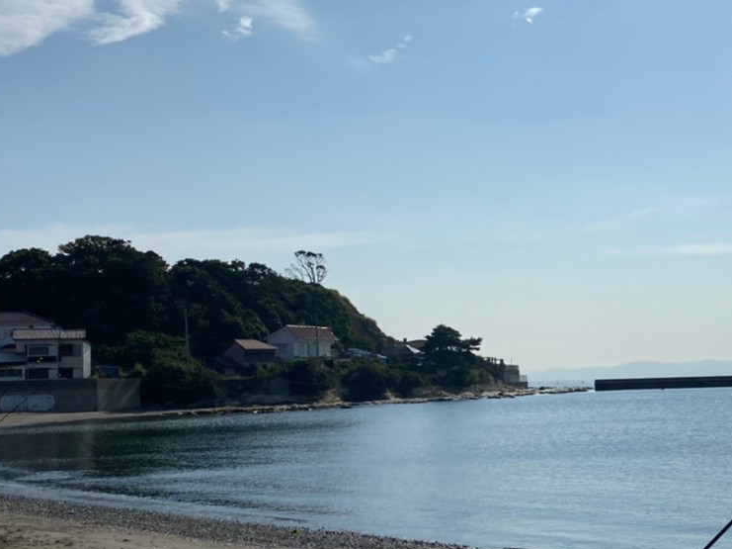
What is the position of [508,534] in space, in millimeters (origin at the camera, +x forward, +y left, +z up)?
(20225, -2960, -5422)

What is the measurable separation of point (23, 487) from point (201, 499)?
758cm

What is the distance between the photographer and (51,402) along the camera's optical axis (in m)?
81.7

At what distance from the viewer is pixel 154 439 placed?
56.2m

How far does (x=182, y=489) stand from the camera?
100ft

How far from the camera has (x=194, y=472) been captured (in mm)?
36362

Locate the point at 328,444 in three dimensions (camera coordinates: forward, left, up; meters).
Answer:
(51.57, 1.87, -8.85)

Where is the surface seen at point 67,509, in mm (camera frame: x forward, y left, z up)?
(24528, 7079, -5675)

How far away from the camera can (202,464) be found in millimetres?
39906

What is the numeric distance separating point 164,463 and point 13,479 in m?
6.67

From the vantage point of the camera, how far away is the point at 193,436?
58.6m

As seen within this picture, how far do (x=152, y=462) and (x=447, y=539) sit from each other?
2374 cm

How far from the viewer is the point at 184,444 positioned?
2041 inches

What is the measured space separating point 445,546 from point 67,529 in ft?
23.8

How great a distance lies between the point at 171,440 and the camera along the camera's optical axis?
55.0m

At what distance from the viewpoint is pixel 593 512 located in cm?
2307
